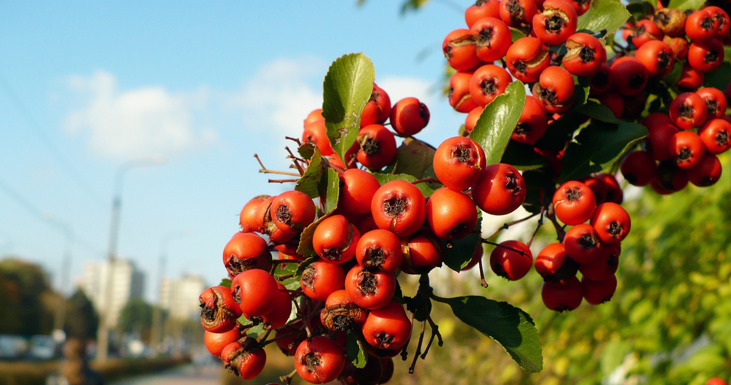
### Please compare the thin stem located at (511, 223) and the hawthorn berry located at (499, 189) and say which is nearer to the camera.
hawthorn berry

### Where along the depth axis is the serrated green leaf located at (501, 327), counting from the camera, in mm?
142

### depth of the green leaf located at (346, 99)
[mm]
150

